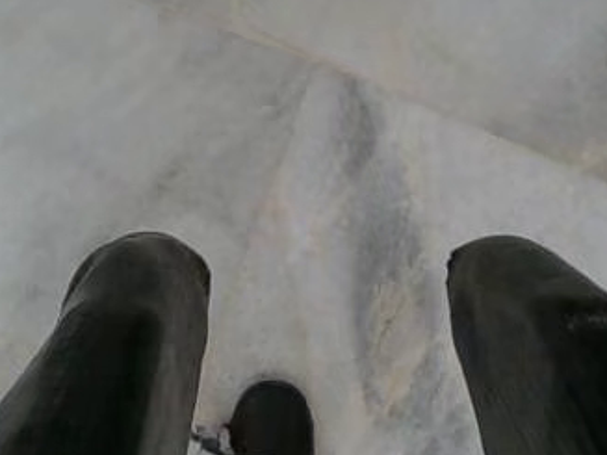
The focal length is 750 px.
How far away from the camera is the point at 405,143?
2.087ft

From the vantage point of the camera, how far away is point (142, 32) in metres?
0.637

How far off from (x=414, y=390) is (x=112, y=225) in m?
0.295

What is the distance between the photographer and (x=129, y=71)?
638 mm

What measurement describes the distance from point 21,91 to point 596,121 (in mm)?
497

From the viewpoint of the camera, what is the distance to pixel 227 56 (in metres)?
0.637

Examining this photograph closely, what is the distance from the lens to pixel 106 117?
0.639 metres

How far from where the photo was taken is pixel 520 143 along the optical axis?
2.084 ft

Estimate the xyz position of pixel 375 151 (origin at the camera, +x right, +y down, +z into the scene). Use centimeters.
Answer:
(6.2, -6.6, 63.7)

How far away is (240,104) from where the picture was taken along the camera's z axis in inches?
25.12

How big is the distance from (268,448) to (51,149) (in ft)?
1.022

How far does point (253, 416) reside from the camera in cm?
61.5

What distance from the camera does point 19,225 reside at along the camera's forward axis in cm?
64.0

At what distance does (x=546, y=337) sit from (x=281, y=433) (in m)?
0.555

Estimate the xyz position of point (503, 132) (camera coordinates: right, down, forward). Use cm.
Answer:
(17.2, -8.2, 63.5)

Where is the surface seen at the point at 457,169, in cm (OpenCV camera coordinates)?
(13.2, -5.0, 63.5)

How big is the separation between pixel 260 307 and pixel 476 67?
27.7 centimetres

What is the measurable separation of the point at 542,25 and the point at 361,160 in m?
0.196
